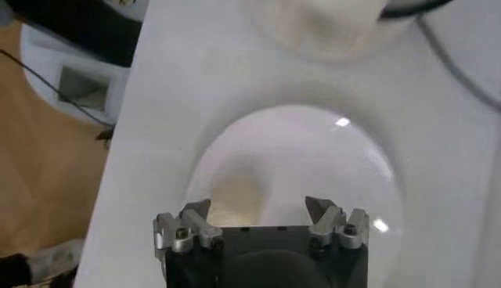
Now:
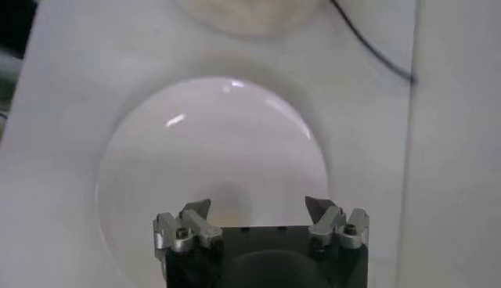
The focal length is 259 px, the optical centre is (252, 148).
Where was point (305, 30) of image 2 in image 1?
[387, 55]
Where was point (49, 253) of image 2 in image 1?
[142, 257]
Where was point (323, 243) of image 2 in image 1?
on the gripper
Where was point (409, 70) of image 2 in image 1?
[498, 98]
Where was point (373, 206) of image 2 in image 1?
[446, 241]
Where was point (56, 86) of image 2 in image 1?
[151, 108]
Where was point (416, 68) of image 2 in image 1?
out of view
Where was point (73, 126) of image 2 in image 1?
[164, 145]
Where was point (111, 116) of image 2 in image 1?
[197, 137]
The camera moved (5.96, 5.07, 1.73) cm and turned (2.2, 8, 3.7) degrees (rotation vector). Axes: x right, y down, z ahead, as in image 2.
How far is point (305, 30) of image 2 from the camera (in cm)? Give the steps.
Match in image 1: (387, 55)
Lens distortion: small
With the camera's turn undone = (387, 55) rotated by (-2.2, -8, -3.7) degrees = (337, 64)
Shift in y = 64 - 30 = 34 px
Pixels from centre = 64 - 148 = -84 px
Depth = (focal length × move down - pixels from centre × move ahead) / shift = (259 × 5.07 - (-84) × 1.73) / 34 = (1313.13 - (-145.32)) / 34 = 1458.45 / 34 = 42.9 cm
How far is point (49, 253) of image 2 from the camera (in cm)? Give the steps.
Match in image 1: (142, 257)
Lens distortion: small
With the camera's turn undone = (142, 257) rotated by (-2.2, -8, -3.7) degrees = (102, 286)
Shift in x = 102 - 49 = 53 px
Pixels from centre = 102 - 252 = -150 px
Depth = (focal length × move right - pixels from centre × move ahead) / shift = (259 × 5.96 - (-150) × 1.73) / 53 = (1543.64 - (-259.5)) / 53 = 1803.14 / 53 = 34.0 cm
